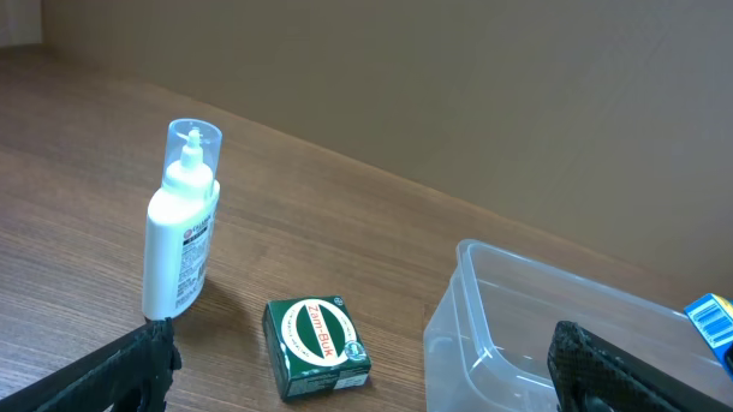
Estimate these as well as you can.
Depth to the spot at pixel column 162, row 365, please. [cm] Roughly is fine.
The camera is 9 cm from the spot at pixel column 162, row 365.
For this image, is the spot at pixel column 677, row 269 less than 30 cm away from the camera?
No
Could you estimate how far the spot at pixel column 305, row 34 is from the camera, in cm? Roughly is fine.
About 55 cm from the camera.
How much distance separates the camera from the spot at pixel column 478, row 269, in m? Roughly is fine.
0.30 m from the camera.
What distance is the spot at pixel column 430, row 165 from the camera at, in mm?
Its depth is about 619 mm.
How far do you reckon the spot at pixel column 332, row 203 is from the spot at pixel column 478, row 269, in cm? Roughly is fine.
Somewhere around 23 cm.
